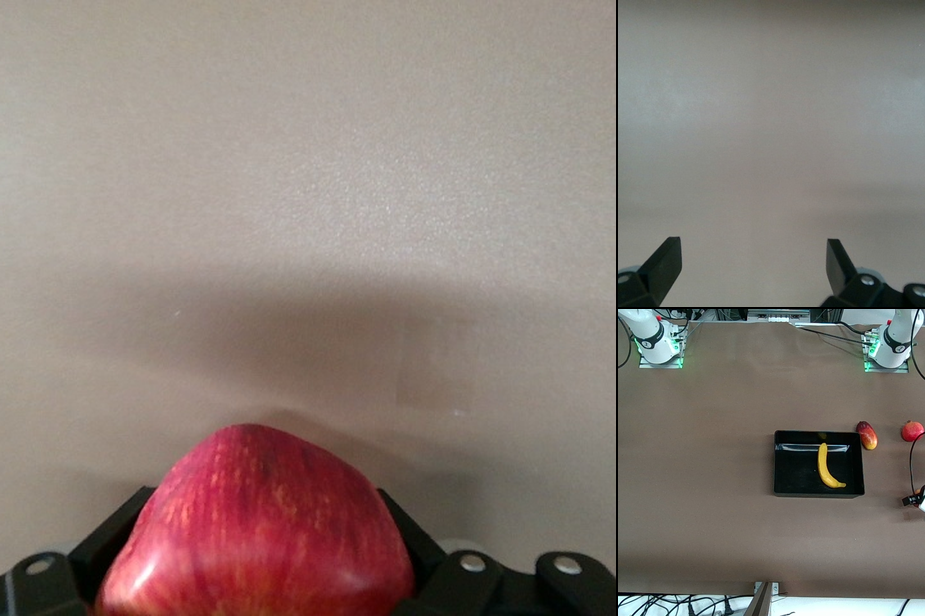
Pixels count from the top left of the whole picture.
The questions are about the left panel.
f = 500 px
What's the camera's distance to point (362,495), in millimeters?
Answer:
107
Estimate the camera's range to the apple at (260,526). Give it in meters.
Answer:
0.087
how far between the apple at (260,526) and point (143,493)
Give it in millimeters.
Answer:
66
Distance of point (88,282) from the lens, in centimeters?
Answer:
16.3
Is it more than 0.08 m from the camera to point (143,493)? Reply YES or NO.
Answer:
YES.
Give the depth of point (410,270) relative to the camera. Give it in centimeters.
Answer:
15.2
